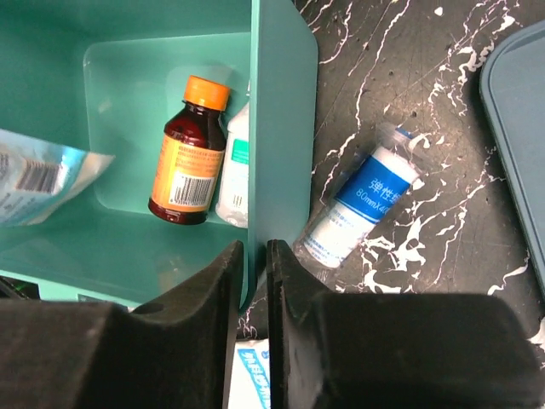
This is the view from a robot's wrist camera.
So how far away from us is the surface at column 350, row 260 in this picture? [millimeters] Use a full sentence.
The estimated depth of the surface at column 350, row 260 from the camera is 246mm.

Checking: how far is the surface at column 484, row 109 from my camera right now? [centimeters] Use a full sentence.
Seen from the camera, the surface at column 484, row 109 lies at a depth of 19.9cm.

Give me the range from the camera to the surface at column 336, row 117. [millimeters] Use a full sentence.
The camera sees the surface at column 336, row 117 at a depth of 228mm.

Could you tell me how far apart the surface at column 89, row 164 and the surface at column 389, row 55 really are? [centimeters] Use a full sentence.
The surface at column 389, row 55 lies at a distance from the surface at column 89, row 164 of about 20.5cm.

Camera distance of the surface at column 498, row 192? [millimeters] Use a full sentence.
The z-distance from the camera to the surface at column 498, row 192 is 206mm.

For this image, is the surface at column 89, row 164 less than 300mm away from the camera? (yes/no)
yes

